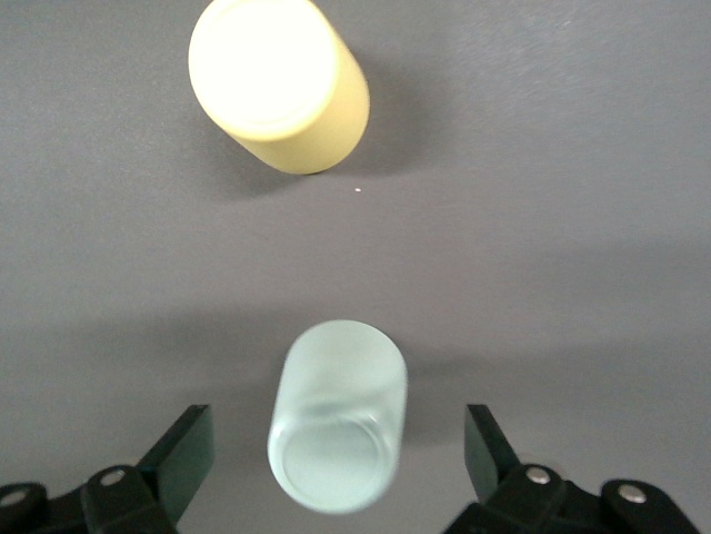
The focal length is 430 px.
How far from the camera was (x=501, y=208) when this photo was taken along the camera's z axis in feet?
0.81

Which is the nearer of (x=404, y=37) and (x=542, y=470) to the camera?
(x=542, y=470)

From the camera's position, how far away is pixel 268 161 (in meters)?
0.22

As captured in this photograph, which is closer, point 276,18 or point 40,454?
point 276,18

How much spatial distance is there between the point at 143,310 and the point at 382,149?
0.564ft

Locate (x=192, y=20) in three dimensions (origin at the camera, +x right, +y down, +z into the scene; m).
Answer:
(-0.090, -0.135, 0.231)

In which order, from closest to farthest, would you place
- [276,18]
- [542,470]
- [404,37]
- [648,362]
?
[542,470] < [276,18] < [404,37] < [648,362]

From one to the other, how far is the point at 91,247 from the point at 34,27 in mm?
122

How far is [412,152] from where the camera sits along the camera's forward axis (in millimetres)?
242

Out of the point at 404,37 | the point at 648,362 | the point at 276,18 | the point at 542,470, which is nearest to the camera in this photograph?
the point at 542,470

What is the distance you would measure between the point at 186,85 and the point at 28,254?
0.14 meters

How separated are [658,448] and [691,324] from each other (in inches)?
3.26

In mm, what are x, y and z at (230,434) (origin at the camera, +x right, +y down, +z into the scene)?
(-81, 106, 273)

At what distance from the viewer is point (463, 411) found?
0.880 feet

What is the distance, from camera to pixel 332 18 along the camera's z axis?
23.0 centimetres

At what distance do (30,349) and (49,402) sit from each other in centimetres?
3.6

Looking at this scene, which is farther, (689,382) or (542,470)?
(689,382)

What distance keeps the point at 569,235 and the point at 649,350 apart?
3.52 inches

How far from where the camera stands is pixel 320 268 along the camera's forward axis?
254 millimetres

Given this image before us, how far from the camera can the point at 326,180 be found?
0.804ft

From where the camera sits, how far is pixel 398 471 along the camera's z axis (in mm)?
275

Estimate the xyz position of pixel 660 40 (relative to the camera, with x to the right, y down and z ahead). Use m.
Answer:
(0.163, -0.123, 0.230)

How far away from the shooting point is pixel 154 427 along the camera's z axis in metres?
0.27
